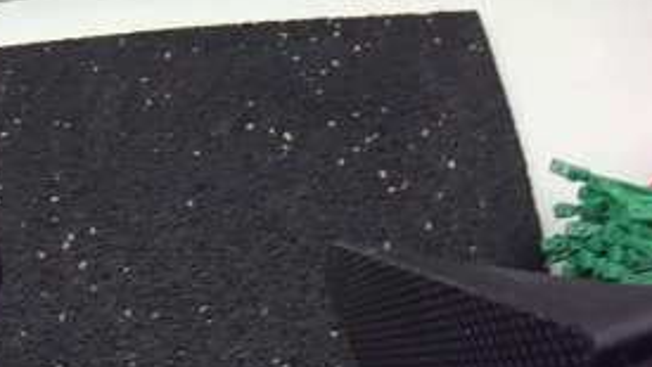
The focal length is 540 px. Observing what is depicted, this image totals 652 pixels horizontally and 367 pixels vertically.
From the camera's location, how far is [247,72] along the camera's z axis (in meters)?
0.403

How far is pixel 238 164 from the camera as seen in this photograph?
0.367 metres

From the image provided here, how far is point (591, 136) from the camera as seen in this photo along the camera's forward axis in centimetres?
39.7

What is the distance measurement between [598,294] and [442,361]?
1.00 inches

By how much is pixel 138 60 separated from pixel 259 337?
243 millimetres

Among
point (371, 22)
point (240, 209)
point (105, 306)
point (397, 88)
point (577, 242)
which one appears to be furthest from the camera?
point (371, 22)

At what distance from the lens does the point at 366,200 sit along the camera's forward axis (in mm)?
357

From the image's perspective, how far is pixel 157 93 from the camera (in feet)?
1.289

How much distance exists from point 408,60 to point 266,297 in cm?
21.1

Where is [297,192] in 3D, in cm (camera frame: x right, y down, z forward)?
(-1.9, 0.6, 35.8)

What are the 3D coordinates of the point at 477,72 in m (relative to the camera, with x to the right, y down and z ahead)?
(0.123, -0.082, 0.409)

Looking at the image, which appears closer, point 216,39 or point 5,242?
point 5,242

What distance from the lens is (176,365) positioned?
30.1 cm

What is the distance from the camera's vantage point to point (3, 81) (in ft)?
1.299

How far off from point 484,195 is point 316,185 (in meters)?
0.117

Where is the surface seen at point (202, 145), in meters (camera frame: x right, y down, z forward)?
(-0.087, -0.027, 0.372)

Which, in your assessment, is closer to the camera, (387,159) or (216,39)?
(387,159)

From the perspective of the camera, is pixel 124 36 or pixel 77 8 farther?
pixel 77 8

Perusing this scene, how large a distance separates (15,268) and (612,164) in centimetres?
44.9

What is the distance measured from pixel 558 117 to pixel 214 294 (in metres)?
0.292

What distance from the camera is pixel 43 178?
35.4 cm

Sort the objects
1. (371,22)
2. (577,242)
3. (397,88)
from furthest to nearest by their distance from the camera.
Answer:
1. (371,22)
2. (397,88)
3. (577,242)

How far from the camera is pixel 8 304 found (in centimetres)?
30.8
